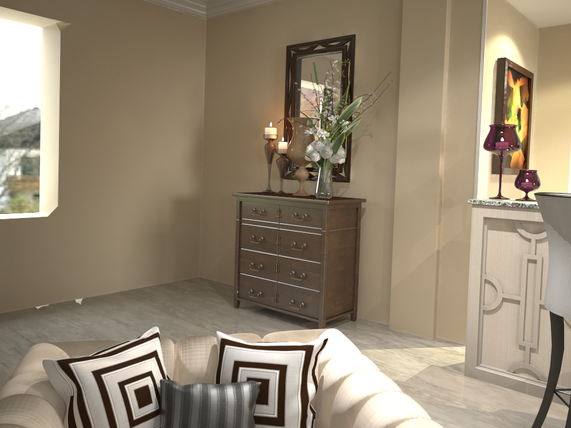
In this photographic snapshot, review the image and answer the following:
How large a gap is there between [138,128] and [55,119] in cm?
62

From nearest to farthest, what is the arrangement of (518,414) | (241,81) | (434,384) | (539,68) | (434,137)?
1. (518,414)
2. (434,384)
3. (434,137)
4. (539,68)
5. (241,81)

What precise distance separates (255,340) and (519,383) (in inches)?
63.6

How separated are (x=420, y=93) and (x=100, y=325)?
2.39 meters

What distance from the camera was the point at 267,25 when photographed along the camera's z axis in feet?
12.7

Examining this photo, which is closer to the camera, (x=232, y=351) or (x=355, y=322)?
(x=232, y=351)

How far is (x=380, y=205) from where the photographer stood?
3.30 metres

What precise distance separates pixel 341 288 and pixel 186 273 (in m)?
1.70

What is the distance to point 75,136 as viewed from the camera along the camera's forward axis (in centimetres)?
356

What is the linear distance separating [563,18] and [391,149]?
1.51m

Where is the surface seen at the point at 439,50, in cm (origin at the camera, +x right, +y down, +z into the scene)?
(90, -96, 293)

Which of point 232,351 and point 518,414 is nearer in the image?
point 232,351

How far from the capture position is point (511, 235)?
2.39m

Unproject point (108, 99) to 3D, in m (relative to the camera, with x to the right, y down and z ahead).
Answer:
(-1.31, -0.85, 3.72)

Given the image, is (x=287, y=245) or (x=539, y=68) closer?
(x=287, y=245)

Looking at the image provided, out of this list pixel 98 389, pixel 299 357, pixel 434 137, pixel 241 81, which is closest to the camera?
pixel 98 389

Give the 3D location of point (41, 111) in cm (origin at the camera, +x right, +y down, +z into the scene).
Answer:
(-176, -74, 363)

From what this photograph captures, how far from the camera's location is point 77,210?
362 cm

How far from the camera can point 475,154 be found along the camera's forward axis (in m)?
2.88

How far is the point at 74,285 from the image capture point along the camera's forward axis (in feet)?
12.0

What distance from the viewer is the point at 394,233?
3183 mm

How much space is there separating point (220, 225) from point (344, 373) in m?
3.23

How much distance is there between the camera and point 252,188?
4.06m
